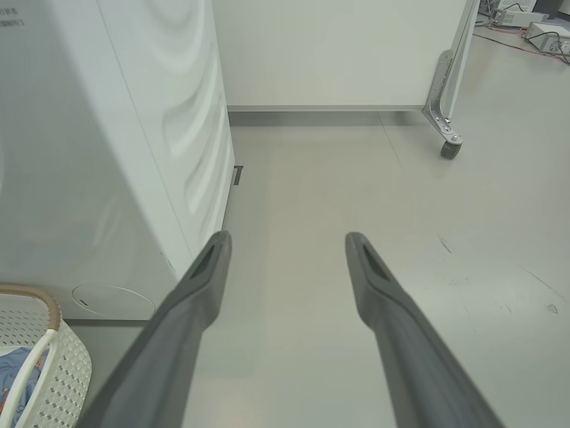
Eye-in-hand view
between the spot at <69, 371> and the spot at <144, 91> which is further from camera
The spot at <69, 371> is further.
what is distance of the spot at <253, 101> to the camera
919 mm from the camera.
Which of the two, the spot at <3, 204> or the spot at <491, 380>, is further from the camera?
I'd go with the spot at <491, 380>.
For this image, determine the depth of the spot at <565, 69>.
It's about 1589 mm away.
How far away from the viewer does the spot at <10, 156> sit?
The camera is 238 mm from the spot at <10, 156>.
